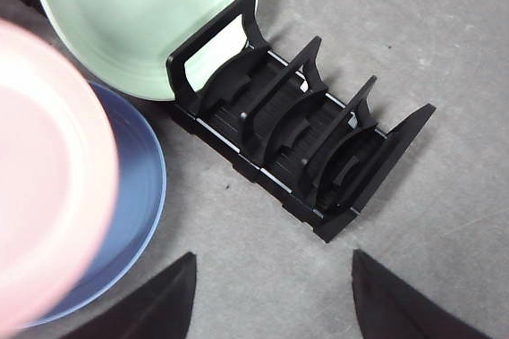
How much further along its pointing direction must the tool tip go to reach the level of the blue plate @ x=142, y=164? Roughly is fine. 0.20 m
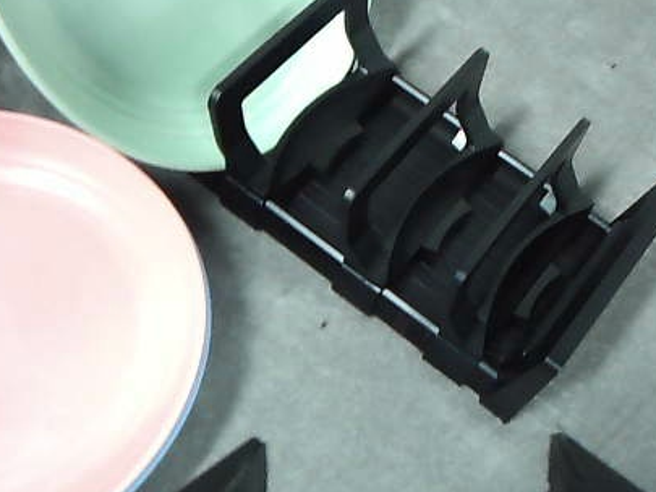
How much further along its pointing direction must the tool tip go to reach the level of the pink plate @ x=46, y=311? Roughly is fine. 0.20 m
